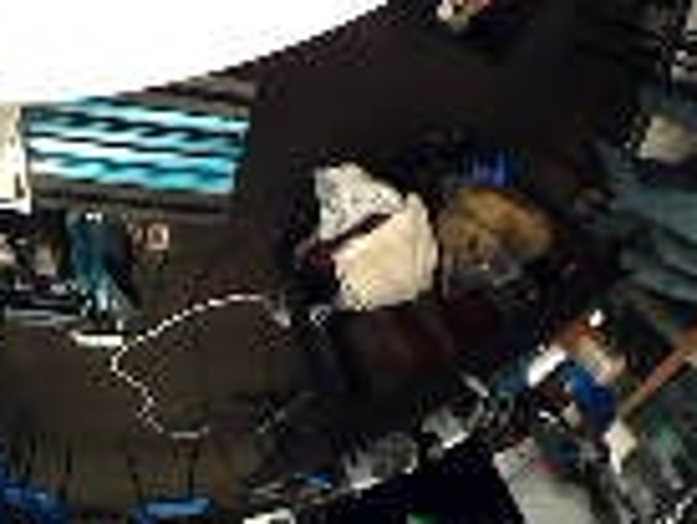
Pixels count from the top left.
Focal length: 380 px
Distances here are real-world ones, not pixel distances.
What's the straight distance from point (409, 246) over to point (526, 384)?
561mm

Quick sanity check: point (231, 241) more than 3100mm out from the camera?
no

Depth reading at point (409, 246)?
1210mm

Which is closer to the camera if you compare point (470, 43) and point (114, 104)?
point (114, 104)

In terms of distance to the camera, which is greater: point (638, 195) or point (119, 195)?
point (638, 195)

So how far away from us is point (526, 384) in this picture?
1122mm

